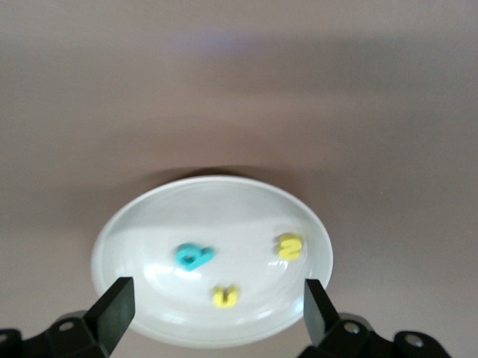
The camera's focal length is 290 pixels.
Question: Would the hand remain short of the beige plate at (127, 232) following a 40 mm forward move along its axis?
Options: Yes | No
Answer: Yes

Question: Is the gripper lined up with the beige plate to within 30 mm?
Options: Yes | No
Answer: No

